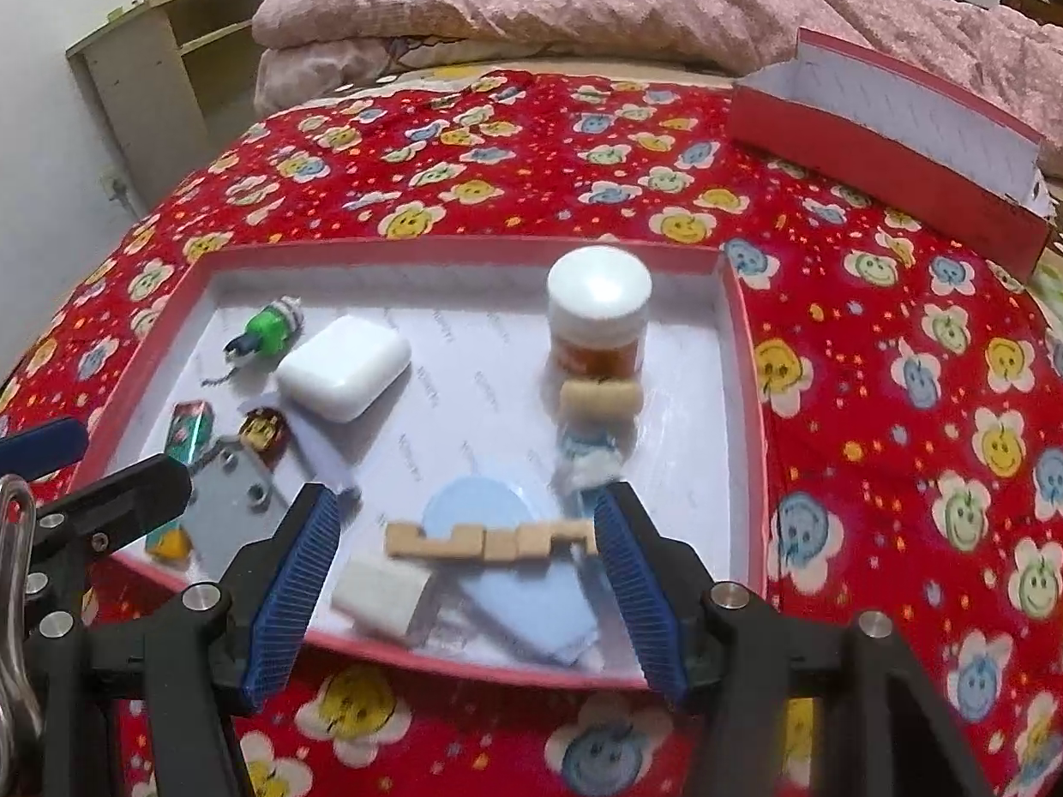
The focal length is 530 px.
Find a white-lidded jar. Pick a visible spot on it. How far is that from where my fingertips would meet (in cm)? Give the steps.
Where the fingertips would meet: at (473, 502), depth ≈ 12.9 cm
White-lidded jar: at (599, 290), depth ≈ 19.2 cm
Forward = object depth - fingertip depth = 19.2 - 12.9 = 6.3 cm
Right of the fingertips ≈ 4.8 cm
Down from the fingertips ≈ -6.2 cm
Total distance = √(forward² + right² + down²) = √(6.3² + 4.8² + (-6.2)²) = 10.1 cm
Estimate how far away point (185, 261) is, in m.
0.34
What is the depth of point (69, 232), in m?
1.15
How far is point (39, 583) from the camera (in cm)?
6.9
